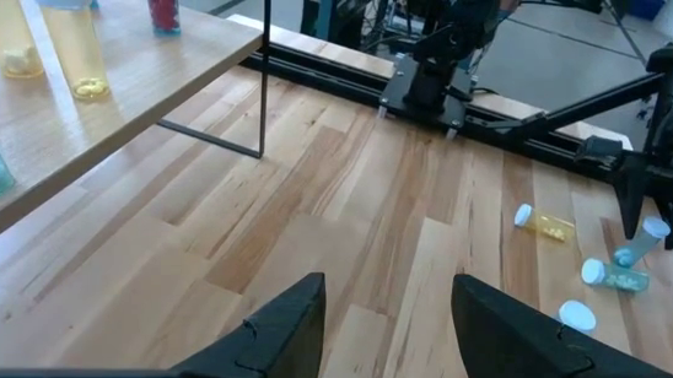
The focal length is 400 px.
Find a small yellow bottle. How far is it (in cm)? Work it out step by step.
Pixel: (549, 226)
Opposite edges: (516, 213), (574, 233)
Apparent span = sqrt((574 - 516)^2 + (233 - 213)^2) = 61 px
Real span ≈ 7.2 cm
Depth = focal length * real span / apparent span = 400 * 7.2 / 61 = 47.2 cm
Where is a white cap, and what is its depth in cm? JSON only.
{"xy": [576, 317], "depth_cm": 30.9}
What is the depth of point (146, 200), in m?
0.392
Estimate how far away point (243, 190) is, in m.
0.427
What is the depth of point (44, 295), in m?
0.304
